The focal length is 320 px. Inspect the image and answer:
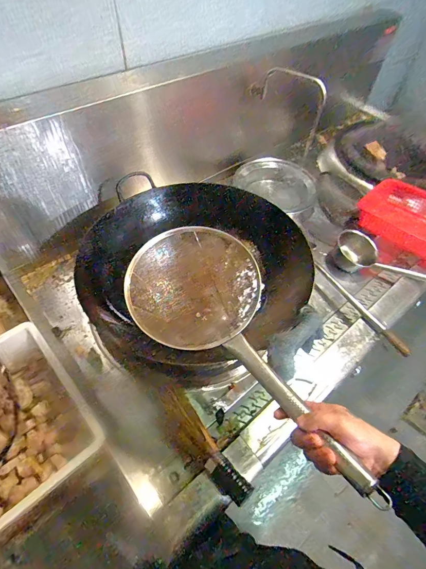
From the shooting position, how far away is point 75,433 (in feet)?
2.374

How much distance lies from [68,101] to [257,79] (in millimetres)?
593

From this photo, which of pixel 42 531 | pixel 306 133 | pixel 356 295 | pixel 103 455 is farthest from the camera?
pixel 306 133

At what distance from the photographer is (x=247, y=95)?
1.106 meters

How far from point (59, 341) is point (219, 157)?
0.919 meters

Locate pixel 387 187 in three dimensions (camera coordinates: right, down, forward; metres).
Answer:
(0.690, -0.384, 1.233)

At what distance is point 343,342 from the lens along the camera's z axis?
853 millimetres

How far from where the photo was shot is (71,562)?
1.699 ft

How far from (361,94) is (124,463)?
205.1 centimetres

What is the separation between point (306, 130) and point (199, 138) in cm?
40.9

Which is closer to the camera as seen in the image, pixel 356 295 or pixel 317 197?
pixel 356 295

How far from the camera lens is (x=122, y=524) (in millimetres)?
577

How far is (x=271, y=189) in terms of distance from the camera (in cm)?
123.6

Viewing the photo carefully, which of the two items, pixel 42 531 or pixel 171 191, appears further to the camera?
pixel 171 191

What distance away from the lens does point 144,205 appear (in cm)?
88.4

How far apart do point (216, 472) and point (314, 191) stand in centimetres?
101.0

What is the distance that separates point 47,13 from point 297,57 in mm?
661

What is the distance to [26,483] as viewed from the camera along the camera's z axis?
2.078 ft

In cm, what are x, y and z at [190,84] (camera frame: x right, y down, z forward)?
(-7.8, -70.9, 112.7)

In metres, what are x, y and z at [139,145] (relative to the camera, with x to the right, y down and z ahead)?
(-0.297, -0.561, 1.284)

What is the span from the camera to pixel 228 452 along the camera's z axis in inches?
26.24

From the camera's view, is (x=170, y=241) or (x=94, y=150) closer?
(x=170, y=241)

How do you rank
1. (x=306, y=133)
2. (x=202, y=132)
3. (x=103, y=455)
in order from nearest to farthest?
(x=103, y=455), (x=306, y=133), (x=202, y=132)
